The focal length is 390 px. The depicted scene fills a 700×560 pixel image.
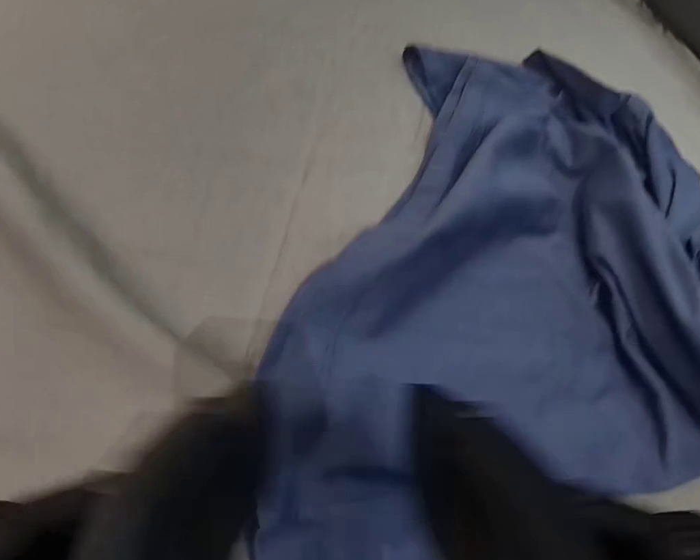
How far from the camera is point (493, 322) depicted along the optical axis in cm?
17.6

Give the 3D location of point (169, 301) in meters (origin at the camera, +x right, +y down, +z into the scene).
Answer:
(-0.077, 0.011, 0.156)

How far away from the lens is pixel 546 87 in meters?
0.276

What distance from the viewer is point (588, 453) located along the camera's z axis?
0.514 feet

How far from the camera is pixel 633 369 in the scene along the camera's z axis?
18.6 cm

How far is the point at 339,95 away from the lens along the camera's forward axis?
0.230m

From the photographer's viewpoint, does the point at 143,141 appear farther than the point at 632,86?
No

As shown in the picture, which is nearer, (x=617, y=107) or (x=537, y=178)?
(x=537, y=178)

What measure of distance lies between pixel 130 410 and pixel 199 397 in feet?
0.098

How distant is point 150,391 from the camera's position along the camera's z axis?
14.1cm

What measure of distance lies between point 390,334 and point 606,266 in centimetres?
13.6

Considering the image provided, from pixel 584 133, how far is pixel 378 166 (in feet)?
0.518

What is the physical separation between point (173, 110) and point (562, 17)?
0.563 m

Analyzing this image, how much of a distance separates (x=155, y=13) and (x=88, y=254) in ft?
0.705

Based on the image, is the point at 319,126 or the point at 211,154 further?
the point at 319,126

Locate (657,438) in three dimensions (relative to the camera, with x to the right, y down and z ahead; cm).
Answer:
(17.6, 10.1, 17.1)

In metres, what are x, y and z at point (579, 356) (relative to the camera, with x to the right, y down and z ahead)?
(0.117, 0.044, 0.178)

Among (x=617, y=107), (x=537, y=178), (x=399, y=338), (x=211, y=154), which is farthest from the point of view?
(x=617, y=107)

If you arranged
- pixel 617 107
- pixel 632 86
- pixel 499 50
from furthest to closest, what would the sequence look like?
1. pixel 632 86
2. pixel 499 50
3. pixel 617 107

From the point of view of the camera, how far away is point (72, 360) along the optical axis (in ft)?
0.447

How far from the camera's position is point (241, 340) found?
0.514ft

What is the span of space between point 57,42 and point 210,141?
0.174 metres

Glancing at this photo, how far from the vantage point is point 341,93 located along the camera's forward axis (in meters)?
0.232
